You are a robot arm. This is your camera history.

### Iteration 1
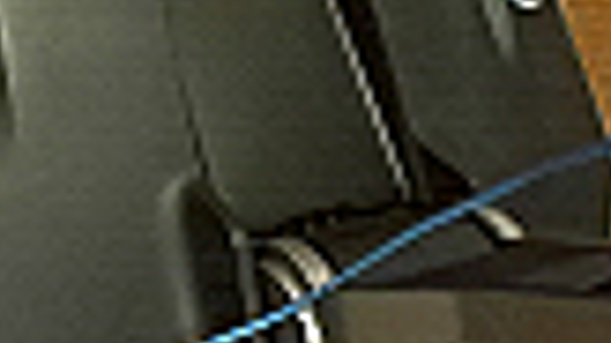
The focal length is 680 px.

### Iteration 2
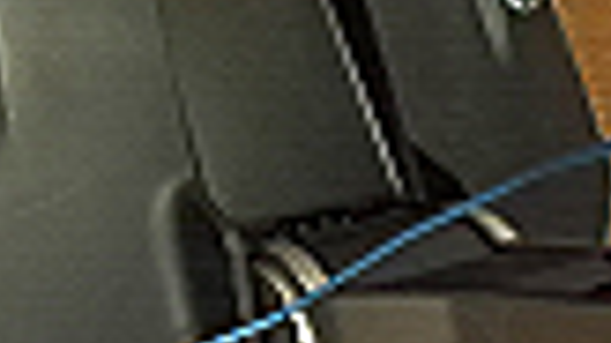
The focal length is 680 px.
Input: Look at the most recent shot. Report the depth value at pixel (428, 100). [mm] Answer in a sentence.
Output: That's 590 millimeters.
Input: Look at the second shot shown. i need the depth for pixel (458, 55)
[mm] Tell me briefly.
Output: Close to 619 millimeters.
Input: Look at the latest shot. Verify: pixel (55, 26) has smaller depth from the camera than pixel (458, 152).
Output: Yes.
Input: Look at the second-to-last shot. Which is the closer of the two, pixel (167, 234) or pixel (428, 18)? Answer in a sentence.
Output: That would be pixel (167, 234).
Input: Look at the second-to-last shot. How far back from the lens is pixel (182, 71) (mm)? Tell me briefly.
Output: About 524 millimeters.
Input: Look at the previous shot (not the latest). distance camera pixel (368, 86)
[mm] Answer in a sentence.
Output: Its depth is about 597 millimeters.
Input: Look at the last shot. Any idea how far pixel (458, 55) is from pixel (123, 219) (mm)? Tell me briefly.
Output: Straight line: 339 millimeters.
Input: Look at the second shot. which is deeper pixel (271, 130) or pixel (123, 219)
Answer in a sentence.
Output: Pixel (271, 130) sits farther back.
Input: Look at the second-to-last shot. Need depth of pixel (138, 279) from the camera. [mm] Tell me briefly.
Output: 436 millimeters.
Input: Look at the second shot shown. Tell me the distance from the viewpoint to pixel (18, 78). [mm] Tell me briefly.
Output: About 430 millimeters.
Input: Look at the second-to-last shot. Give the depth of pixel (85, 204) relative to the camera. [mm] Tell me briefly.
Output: Maybe 433 millimeters.
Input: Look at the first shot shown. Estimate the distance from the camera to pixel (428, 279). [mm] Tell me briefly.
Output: Roughly 361 millimeters.
